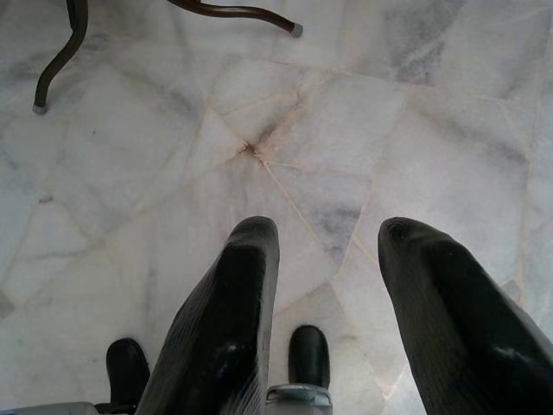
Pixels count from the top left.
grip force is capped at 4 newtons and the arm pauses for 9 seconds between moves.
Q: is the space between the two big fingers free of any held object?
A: yes, nothing is being held between them.
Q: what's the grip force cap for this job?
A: the grip force is capped at 4 newtons.
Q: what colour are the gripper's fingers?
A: the gripper's fingers are black.
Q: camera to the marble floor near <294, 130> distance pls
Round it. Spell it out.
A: Seventy-five centimetres
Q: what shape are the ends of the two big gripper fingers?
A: rounded, tapered tips
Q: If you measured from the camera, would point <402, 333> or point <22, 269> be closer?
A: Point <402, 333>
